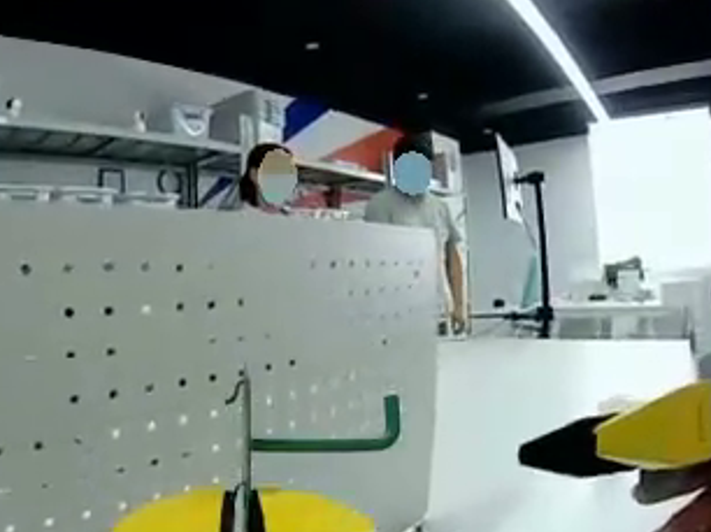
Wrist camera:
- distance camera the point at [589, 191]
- 17.2 ft
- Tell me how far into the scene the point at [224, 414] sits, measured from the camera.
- 1.1 ft
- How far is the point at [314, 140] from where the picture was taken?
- 13.9 ft
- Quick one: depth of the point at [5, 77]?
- 6.9 ft
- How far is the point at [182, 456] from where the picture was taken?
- 1.0 ft
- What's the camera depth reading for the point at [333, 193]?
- 13.5 ft
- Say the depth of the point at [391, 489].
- 1.7 ft
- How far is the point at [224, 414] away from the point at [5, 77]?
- 9.2 ft
